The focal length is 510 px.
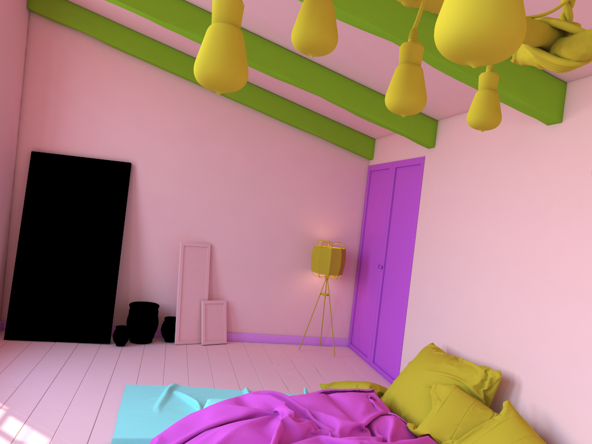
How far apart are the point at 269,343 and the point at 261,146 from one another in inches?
105

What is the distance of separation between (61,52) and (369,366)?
17.7 feet

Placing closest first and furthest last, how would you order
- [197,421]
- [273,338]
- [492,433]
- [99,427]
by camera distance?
[492,433] → [197,421] → [99,427] → [273,338]

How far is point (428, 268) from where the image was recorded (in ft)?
17.2

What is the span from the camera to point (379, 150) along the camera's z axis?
270 inches

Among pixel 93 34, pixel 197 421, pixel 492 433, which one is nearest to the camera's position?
pixel 492 433

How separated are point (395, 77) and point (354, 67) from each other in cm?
374

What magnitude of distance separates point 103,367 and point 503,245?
4.06 m

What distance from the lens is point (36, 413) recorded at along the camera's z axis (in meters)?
4.09

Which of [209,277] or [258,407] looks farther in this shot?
[209,277]

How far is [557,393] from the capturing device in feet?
11.1

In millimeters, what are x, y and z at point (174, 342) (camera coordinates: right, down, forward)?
(-1516, 1435, 6419)

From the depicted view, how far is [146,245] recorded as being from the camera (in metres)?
6.57

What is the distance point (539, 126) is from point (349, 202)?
3.52 meters

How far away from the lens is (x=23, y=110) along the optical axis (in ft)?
20.2

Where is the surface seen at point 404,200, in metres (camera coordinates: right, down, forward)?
(1.27, -0.32, 6.00)

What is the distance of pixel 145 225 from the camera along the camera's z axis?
21.5 feet

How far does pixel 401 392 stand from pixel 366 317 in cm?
258

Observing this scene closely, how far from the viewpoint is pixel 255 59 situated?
193 inches

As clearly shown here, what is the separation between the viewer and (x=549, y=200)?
3.64 m

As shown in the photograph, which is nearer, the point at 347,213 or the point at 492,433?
the point at 492,433

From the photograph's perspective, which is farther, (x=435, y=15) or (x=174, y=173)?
(x=174, y=173)

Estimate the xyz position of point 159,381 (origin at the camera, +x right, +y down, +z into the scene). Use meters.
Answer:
(-1.35, 1.53, 5.08)
